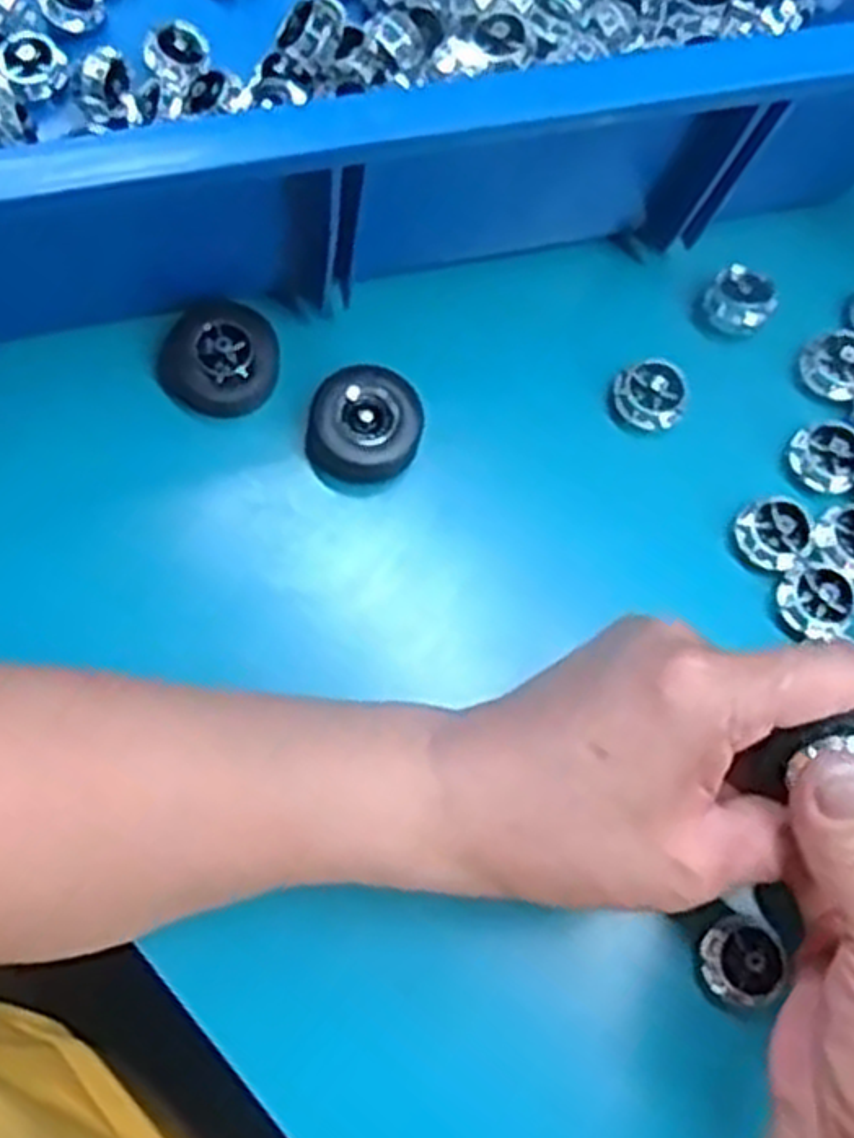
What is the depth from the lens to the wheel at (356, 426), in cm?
40.1
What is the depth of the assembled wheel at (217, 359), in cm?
40.9
